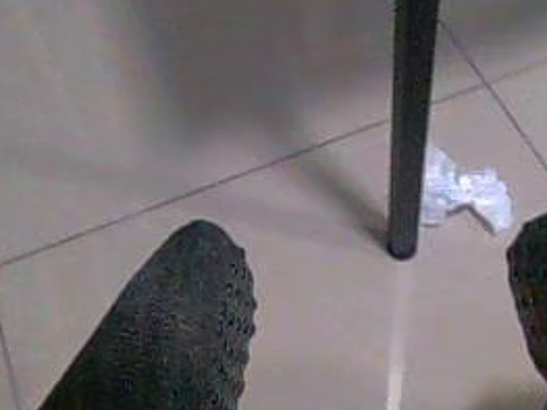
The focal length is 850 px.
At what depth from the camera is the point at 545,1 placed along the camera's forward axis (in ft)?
3.055

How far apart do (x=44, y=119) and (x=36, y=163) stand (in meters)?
0.055

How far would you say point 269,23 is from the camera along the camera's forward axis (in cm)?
94.9

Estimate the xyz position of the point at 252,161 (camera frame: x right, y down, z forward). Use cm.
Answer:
(-2.0, -4.5, 85.8)

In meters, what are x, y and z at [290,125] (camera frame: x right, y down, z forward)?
(0.018, -0.082, 0.875)

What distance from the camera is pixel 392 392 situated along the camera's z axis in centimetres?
72.0

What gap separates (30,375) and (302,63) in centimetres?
42.2

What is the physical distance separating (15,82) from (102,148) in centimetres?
14.2

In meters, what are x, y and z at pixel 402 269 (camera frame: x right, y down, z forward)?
(0.120, 0.060, 0.778)

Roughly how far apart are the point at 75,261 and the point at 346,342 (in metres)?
0.272

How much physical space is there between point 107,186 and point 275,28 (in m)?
0.261

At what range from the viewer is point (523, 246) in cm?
9.6

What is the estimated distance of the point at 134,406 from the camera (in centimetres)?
6.8

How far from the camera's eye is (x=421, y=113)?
2.043ft

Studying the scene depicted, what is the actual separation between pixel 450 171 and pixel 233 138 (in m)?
0.223

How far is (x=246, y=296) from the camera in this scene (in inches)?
3.62

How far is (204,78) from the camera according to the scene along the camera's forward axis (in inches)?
36.11

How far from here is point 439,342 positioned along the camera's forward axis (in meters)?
0.738
